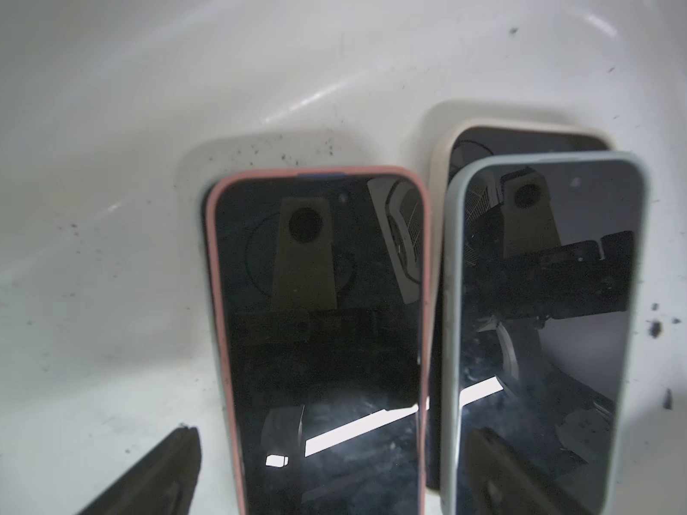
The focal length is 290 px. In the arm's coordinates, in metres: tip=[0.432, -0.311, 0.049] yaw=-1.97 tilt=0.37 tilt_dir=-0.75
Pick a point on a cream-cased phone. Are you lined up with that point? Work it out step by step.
Cream-cased phone: pixel (527, 133)
Where the gripper would land: (316, 403)
Offset right in the image ≈ 0.081 m
Offset up in the image ≈ 0.095 m
Image right, in the arm's axes = (cos(yaw), sin(yaw)) = (cos(-1.97), sin(-1.97)) = (-0.389, -0.921)
Image up, in the arm's axes = (-sin(yaw), cos(yaw)) = (0.921, -0.389)
Move = offset right · image right + offset up · image up = 0.081 · (-0.389, -0.921) + 0.095 · (0.921, -0.389) = (0.056, -0.112) m
Target = tip + move = (0.432, -0.311) + (0.056, -0.112) = (0.488, -0.423) m
Length of the move = √(0.056² + (-0.112)²) = 0.125 m
Lined up (within 0.02 m)? 0.125 ≥ 0.02, so no
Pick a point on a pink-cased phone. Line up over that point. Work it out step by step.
Pink-cased phone: pixel (316, 334)
Where the gripper would land: (316, 403)
Offset right in the image ≈ 0.001 m
Offset up in the image ≈ 0.026 m
Image right, in the arm's axes = (cos(yaw), sin(yaw)) = (cos(-1.97), sin(-1.97)) = (-0.389, -0.921)
Image up, in the arm's axes = (-sin(yaw), cos(yaw)) = (0.921, -0.389)
Move = offset right · image right + offset up · image up = 0.001 · (-0.389, -0.921) + 0.026 · (0.921, -0.389) = (0.024, -0.011) m
Target = tip + move = (0.432, -0.311) + (0.024, -0.011) = (0.456, -0.322) m
Length of the move = √(0.024² + (-0.011)²) = 0.026 m
Already lined up (within 0.02 m)? 0.026 ≥ 0.02, so no
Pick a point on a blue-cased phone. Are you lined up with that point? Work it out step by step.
Blue-cased phone: pixel (544, 312)
Where the gripper would land: (316, 403)
Offset right in the image ≈ 0.090 m
Offset up in the image ≈ 0.031 m
Image right, in the arm's axes = (cos(yaw), sin(yaw)) = (cos(-1.97), sin(-1.97)) = (-0.389, -0.921)
Image up, in the arm's axes = (-sin(yaw), cos(yaw)) = (0.921, -0.389)
Move = offset right · image right + offset up · image up = 0.090 · (-0.389, -0.921) + 0.031 · (0.921, -0.389) = (-0.006, -0.095) m
Target = tip + move = (0.432, -0.311) + (-0.006, -0.095) = (0.426, -0.406) m
Length of the move = √((-0.006)² + (-0.095)²) = 0.095 m
Lined up (within 0.02 m)? 0.095 ≥ 0.02, so no
